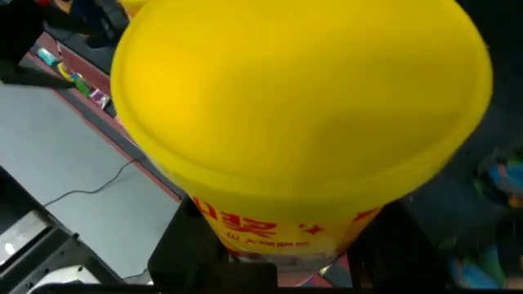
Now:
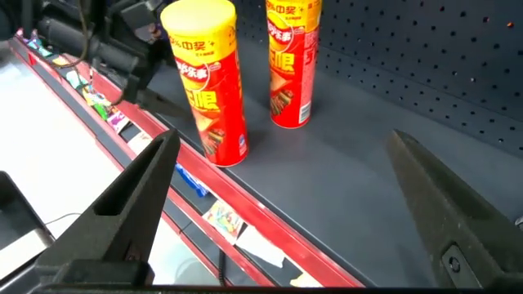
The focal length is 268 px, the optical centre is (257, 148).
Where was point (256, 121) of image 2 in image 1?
hidden
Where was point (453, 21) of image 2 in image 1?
out of view
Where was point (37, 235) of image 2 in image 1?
[36, 216]
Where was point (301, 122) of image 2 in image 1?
hidden
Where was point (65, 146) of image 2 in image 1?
[54, 126]
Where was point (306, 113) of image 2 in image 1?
hidden
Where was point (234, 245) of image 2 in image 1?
hidden
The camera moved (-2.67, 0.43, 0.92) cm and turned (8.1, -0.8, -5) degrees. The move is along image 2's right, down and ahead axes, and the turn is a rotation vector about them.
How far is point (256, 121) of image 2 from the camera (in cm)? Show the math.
In image 1: hidden, so can't triangulate
Depth by eye ≈ 44.7 cm
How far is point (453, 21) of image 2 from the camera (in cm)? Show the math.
In image 1: out of view, so can't triangulate
Depth by eye ≈ 33.8 cm
